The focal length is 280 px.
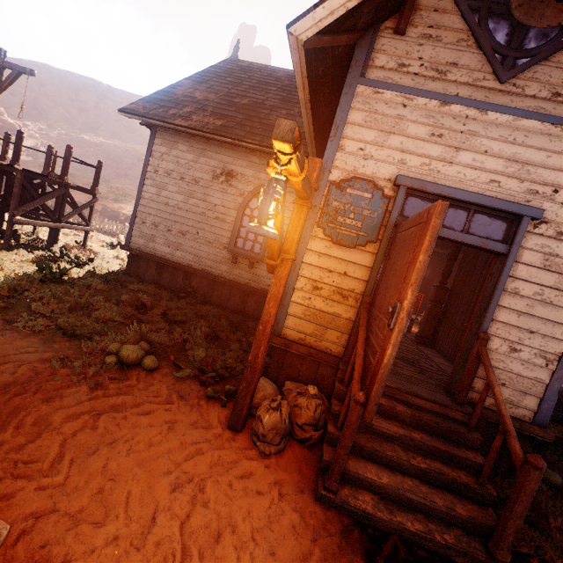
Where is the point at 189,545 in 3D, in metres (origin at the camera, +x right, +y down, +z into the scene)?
(-0.69, 1.98, 2.11)

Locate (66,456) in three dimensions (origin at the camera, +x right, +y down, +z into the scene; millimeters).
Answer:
(-1913, 1553, 2504)

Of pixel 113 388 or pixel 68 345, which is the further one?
pixel 68 345

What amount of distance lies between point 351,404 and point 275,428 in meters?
0.96

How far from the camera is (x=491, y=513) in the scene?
296 centimetres

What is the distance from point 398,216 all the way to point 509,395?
300 centimetres

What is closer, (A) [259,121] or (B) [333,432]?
(B) [333,432]

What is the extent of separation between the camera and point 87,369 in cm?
384

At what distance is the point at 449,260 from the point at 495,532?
6.26 metres

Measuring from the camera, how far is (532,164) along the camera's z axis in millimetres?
3793

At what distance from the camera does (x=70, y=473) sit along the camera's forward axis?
2369mm

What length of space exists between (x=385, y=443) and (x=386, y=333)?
1469 mm

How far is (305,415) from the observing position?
350 cm

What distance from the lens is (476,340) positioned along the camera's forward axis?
3.93 meters

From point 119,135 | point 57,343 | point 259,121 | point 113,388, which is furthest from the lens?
point 119,135

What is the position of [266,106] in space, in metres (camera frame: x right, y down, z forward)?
(-0.50, -6.02, 9.71)

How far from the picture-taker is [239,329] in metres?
7.41

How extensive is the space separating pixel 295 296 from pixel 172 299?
475cm

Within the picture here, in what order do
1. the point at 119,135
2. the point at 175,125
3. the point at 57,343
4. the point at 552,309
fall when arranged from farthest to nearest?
the point at 119,135
the point at 175,125
the point at 57,343
the point at 552,309

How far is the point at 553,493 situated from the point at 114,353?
6676 millimetres

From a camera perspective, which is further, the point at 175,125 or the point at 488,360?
the point at 175,125

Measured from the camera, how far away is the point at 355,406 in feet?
9.00

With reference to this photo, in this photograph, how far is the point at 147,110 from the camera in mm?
8633
